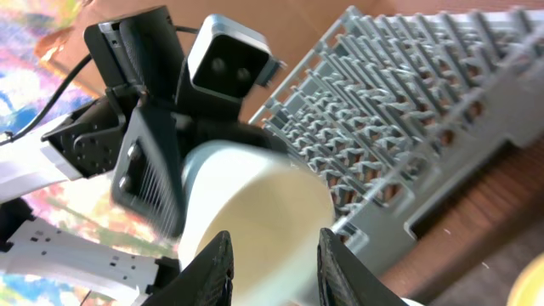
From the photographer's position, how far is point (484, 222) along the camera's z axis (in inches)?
11.39

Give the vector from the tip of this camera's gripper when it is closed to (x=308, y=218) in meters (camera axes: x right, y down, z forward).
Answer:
(0.018, -0.005, 0.030)

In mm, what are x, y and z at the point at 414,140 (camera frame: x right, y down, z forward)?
(211, -16, 400)

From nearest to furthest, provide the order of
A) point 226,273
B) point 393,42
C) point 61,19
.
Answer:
point 226,273, point 393,42, point 61,19

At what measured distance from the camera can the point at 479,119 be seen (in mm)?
282

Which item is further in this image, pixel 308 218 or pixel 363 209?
pixel 363 209

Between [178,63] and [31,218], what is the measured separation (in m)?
0.33

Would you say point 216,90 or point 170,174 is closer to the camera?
point 170,174

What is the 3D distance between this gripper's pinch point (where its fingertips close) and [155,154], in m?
0.08

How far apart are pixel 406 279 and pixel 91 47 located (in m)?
0.39

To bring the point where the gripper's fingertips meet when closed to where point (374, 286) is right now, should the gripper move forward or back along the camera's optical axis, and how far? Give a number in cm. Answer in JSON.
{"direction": "back", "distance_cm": 3.6}

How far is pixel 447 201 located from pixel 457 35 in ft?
0.82

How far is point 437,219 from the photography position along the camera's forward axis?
1.073 feet

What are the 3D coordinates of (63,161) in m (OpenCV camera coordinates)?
(-0.191, 0.009, 0.253)

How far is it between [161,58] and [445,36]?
42.4cm

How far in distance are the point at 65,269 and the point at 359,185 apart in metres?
0.43

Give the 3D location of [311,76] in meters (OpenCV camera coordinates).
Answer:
(0.103, -0.184, 0.678)

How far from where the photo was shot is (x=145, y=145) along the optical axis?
146 millimetres

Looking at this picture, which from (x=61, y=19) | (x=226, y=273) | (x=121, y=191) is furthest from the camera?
(x=61, y=19)

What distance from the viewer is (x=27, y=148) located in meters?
0.25

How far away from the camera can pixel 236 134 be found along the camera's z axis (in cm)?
19.3

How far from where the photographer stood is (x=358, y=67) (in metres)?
0.53

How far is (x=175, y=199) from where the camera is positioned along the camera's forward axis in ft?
0.42

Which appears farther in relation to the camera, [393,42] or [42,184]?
[393,42]

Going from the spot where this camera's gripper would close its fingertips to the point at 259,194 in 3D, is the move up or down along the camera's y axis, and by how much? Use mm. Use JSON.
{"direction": "up", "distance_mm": 18}

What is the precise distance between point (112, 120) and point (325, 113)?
0.45m

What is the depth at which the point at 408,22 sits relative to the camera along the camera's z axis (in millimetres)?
473
